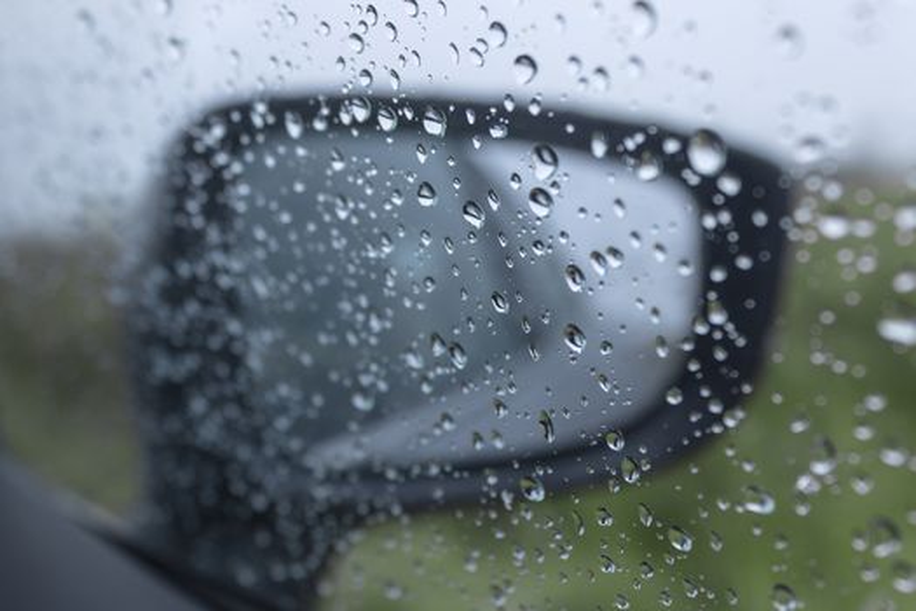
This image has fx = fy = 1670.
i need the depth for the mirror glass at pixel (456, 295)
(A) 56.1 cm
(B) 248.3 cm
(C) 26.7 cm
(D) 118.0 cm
(A)
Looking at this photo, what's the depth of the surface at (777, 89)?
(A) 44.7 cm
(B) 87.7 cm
(A)
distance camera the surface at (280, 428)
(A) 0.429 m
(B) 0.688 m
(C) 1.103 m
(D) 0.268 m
(B)
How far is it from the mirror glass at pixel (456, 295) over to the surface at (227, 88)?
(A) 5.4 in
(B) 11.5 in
(A)
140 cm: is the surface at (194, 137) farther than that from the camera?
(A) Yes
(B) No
(B)
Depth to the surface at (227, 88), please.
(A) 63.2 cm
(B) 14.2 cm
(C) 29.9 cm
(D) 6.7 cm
(A)
